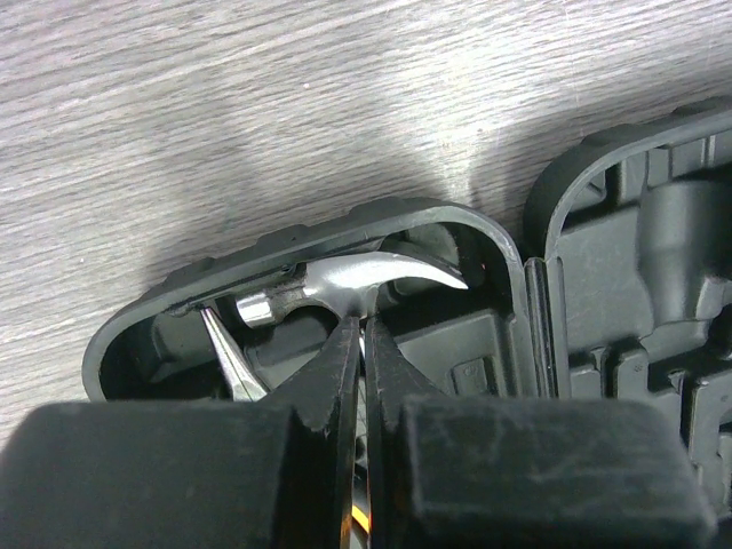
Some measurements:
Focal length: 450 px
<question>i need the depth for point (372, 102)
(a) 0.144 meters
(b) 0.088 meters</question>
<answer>a</answer>
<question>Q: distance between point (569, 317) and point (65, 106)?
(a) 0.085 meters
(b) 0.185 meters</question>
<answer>b</answer>
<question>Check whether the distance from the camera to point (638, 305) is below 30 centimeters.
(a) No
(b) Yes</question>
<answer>b</answer>
